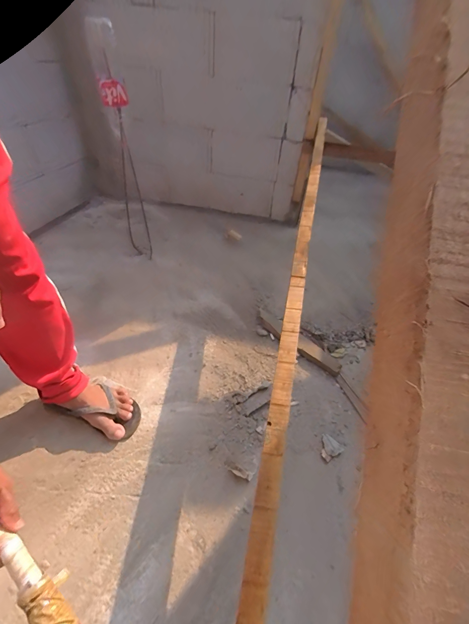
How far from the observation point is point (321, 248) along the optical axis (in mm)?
1454

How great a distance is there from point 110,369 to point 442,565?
0.851 m

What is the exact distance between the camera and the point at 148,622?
0.472m

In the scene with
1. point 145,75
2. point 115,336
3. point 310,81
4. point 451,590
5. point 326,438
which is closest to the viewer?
point 451,590

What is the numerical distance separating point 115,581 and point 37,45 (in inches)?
76.85

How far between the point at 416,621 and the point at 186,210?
1733 millimetres

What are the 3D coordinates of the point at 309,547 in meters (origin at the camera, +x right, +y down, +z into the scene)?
(0.146, 0.460, 0.555)

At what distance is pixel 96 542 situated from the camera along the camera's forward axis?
0.545m

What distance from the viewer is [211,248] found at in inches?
55.25

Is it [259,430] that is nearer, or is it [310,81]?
[259,430]

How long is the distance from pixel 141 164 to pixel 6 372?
1.186m

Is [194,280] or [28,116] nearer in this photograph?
[194,280]

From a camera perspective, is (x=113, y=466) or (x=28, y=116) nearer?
(x=113, y=466)

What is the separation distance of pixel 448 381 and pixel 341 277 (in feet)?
4.180

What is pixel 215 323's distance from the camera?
1.009m

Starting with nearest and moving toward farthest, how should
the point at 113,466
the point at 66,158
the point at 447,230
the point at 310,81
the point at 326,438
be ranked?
the point at 447,230, the point at 113,466, the point at 326,438, the point at 310,81, the point at 66,158

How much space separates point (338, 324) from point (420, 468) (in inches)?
37.78

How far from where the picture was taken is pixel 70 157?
4.860ft

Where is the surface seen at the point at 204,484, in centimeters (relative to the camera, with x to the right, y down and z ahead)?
(-6.8, 38.4, 63.2)

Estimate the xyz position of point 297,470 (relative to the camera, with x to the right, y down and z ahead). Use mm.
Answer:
(147, 370, 663)

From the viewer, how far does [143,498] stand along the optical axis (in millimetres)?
604

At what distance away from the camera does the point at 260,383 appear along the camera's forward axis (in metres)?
0.832

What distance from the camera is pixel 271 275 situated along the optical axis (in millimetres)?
1267
